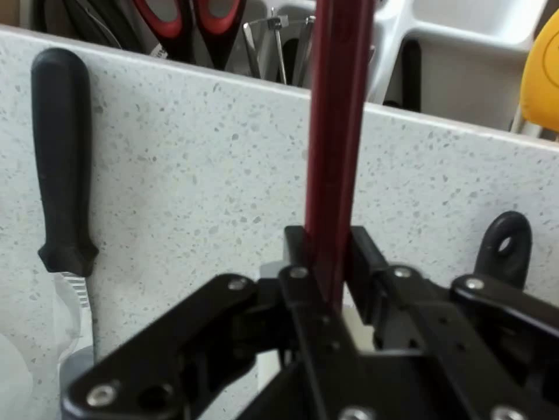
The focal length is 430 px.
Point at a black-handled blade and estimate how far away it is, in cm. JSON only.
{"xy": [62, 104], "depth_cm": 22.1}
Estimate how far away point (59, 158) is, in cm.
23.2
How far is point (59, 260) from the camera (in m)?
0.262
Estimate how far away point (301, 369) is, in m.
0.085
